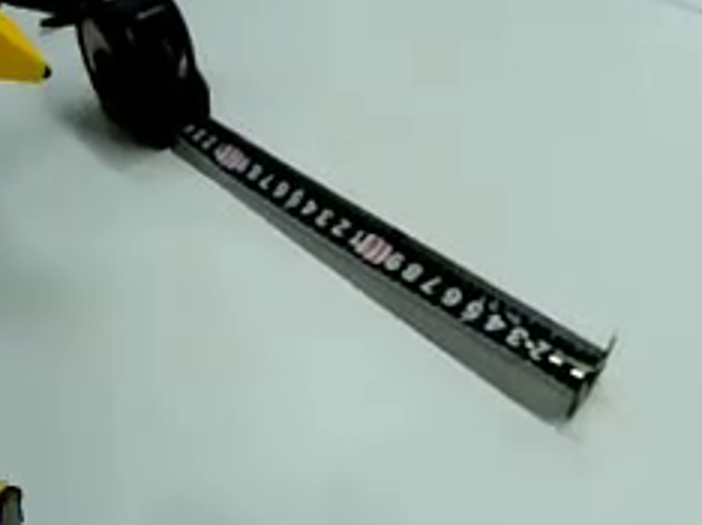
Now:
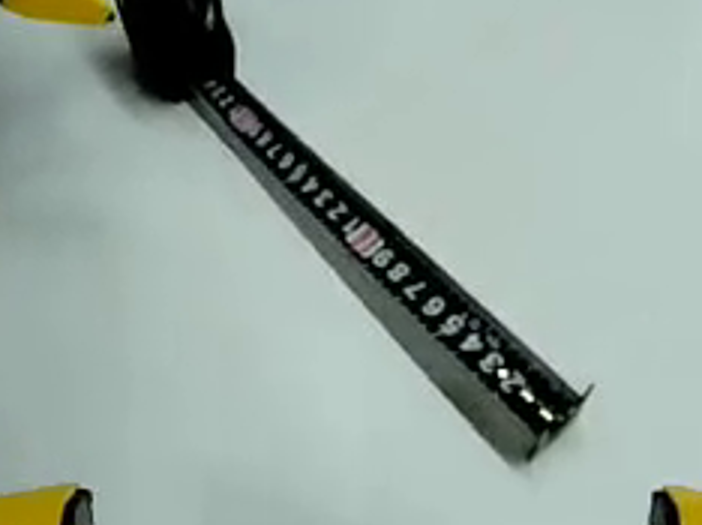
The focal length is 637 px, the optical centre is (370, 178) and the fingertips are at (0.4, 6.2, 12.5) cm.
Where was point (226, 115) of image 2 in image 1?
[211, 155]
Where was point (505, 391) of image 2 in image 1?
[536, 359]
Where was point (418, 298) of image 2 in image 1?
[435, 292]
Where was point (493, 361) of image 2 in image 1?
[518, 335]
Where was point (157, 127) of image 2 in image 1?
[137, 173]
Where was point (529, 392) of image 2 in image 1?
[557, 356]
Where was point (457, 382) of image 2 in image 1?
[487, 360]
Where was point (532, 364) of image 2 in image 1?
[555, 331]
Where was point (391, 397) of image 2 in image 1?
[417, 384]
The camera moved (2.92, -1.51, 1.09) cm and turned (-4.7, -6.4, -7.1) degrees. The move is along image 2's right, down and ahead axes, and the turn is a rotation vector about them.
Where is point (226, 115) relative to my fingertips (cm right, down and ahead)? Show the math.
Same point in image 1: (211, 155)
Lens distortion: small
Without the rotation = (211, 155) rotated by (4.7, 6.4, 7.1) degrees = (291, 89)
Shift in x = 291 − 226 = 65 px
Pixels from centre = 291 − 370 = -79 px
Depth = (focal length × move right − pixels from centre × move ahead) / shift = (637 × 2.92 − (-79) × 1.09) / 65 = (1860.04 − (-86.11)) / 65 = 1946.15 / 65 = 29.9 cm
Right of the camera = (x − centre x) × depth / focal length = (226 − 370) × 29.9 / 637 = -6.8 cm
Down from the camera = (y − centre y) × depth / focal length = (115 − 178) × 29.9 / 637 = -3.0 cm
From the fingertips = (right, down, depth) − fingertips = (-6.8, -3.0, 29.9) − (0.4, 6.2, 12.5) = (-7.2, -9.2, 17.4) cm
If I closed now, would that point be between the fingertips? no
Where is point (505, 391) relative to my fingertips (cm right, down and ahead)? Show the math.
Same point in image 1: (536, 359)
Lens distortion: significant, but it mostly cancels in the depth
Without the rotation = (536, 359) rotated by (4.7, 6.4, 7.1) degrees = (589, 333)
Shift in x = 589 − 505 = 84 px
Pixels from centre = 589 − 370 = 219 px
Depth = (focal length × move right − pixels from centre × move ahead) / shift = (637 × 2.92 − 219 × 1.09) / 84 = (1860.04 − 238.71) / 84 = 1621.33 / 84 = 19.3 cm
Right of the camera ≈ 4.3 cm
Down from the camera ≈ 6.8 cm
From the fingertips = (right, down, depth) − fingertips = (4.3, 6.8, 19.3) − (0.4, 6.2, 12.5) = (3.9, 0.6, 6.8) cm
If I closed now, would that point be between the fingertips? no
